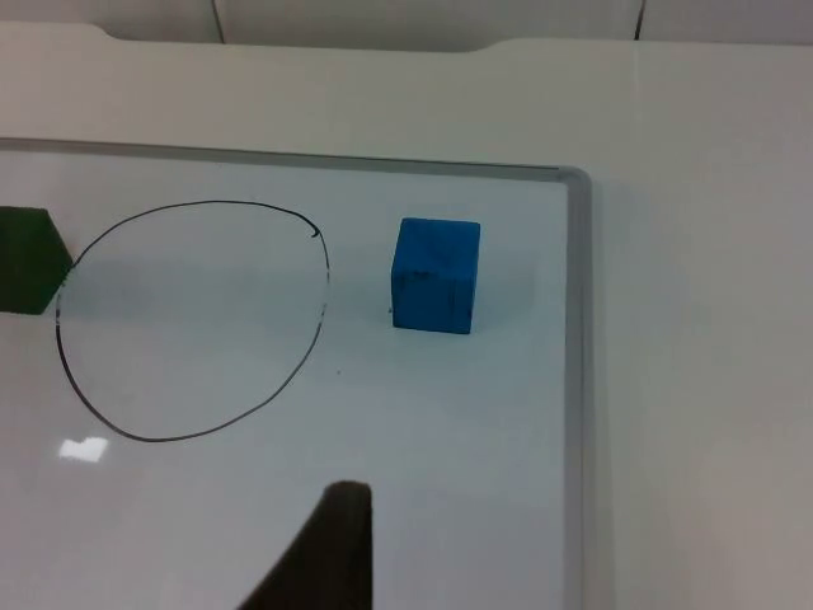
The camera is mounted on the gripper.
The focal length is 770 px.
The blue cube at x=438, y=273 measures 4.9 centimeters across.
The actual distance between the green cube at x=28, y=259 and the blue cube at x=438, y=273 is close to 25.6 centimeters.
